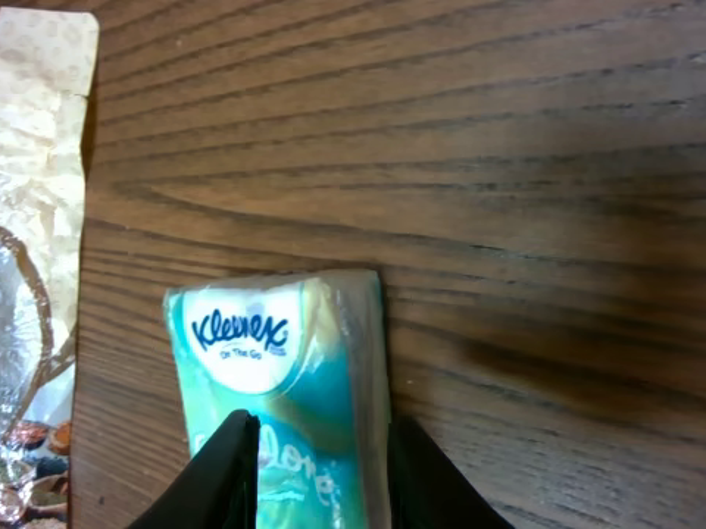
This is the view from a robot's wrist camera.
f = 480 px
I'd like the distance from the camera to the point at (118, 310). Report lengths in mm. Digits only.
167
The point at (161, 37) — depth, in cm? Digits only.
14.1
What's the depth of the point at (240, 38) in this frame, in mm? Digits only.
129
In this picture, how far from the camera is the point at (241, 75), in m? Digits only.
0.131
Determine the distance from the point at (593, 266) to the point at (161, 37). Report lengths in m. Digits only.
0.134
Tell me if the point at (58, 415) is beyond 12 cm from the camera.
Yes.
